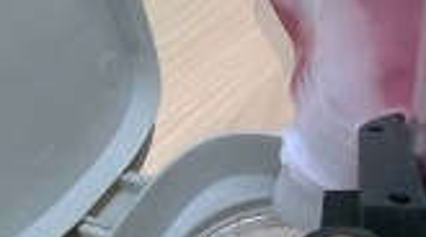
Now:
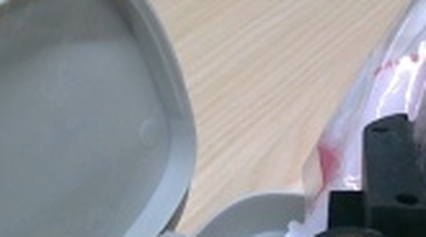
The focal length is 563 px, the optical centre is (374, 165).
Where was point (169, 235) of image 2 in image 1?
[132, 176]
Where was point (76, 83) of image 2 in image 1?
[25, 7]
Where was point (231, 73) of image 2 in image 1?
[203, 33]
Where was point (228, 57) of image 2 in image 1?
[200, 18]
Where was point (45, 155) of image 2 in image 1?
out of view
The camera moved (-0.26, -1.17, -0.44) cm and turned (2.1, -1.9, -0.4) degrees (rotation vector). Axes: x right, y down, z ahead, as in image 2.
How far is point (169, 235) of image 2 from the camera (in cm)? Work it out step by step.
Same point in image 1: (132, 176)
Lens distortion: small
Without the rotation = (132, 176) rotated by (-2.1, 1.9, 0.4) degrees = (153, 195)
Parallax in y = 195 - 235 = -40 px
Pixels from centre = 195 - 165 = 30 px
Depth = (focal length · move down - pixels from centre · move ahead) / parallax = (563 · (-1.17) - 30 · (-0.44)) / (-40) = (-658.71 - (-13.2)) / (-40) = -645.51 / (-40) = 16.1 cm
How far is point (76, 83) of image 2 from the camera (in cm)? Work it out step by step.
Same point in image 1: (25, 7)
Lens distortion: small
Without the rotation = (25, 7) rotated by (-2.1, 1.9, 0.4) degrees = (54, 30)
Parallax in y = 30 - 83 = -53 px
Pixels from centre = 30 - 165 = -135 px
Depth = (focal length · move down - pixels from centre · move ahead) / parallax = (563 · (-1.17) - (-135) · (-0.44)) / (-53) = (-658.71 - 59.4) / (-53) = -718.11 / (-53) = 13.5 cm
